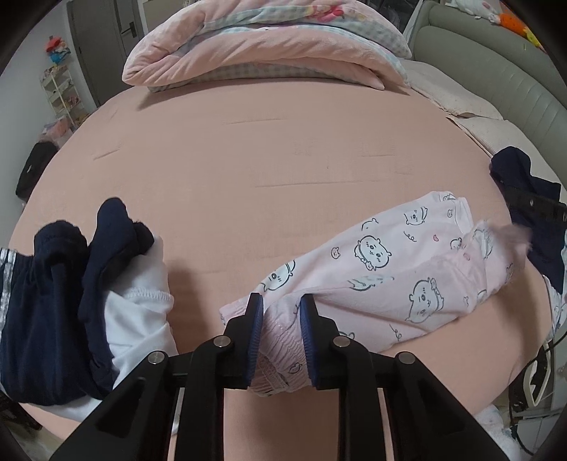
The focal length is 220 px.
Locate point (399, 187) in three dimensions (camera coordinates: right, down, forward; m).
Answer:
(0.213, -0.094, 0.342)

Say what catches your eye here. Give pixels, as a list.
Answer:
- pink cartoon-print trousers [383, 273]

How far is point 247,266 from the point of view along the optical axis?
0.27 meters

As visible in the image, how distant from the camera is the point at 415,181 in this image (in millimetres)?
352

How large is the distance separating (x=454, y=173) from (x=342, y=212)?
0.33 meters

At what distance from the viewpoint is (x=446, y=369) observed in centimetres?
17.5

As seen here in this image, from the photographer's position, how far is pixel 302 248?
278 millimetres

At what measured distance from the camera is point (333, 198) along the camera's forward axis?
0.32m

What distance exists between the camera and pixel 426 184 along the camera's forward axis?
0.34m

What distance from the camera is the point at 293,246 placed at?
279 mm

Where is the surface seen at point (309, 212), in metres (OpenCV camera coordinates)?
(0.040, -0.039, 0.308)

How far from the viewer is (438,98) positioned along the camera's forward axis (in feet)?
1.74
